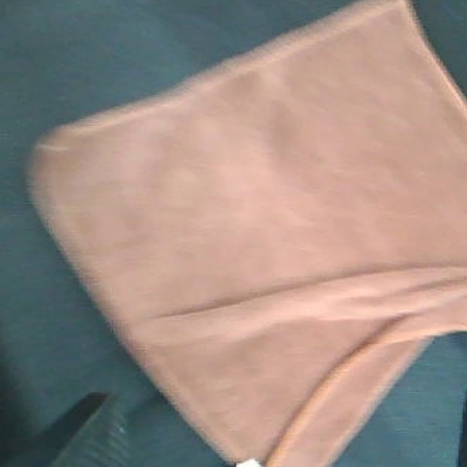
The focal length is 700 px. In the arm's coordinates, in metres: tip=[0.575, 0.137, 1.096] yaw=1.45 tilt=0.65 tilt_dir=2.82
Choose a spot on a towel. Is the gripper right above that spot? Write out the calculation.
Towel: pixel (295, 231)
Spot straight below the gripper: (193, 449)
Error right in the image ~ 0.066 m
Error up in the image ~ 0.154 m
Image right, in the arm's axes = (cos(yaw), sin(yaw)) = (cos(1.45), sin(1.45)) = (0.121, 0.993)
Image up, in the arm's axes = (-sin(yaw), cos(yaw)) = (-0.993, 0.121)
Move = error right * image right + error up * image up = 0.066 * (0.121, 0.993) + 0.154 * (-0.993, 0.121) = (-0.145, 0.084) m
Target = tip + move = (0.575, 0.137) + (-0.145, 0.084) = (0.430, 0.221) m
Length of the move = sqrt((-0.145)**2 + 0.084**2) = 0.168 m
Lined up (within 0.02 m)? 0.168 >= 0.02, so no
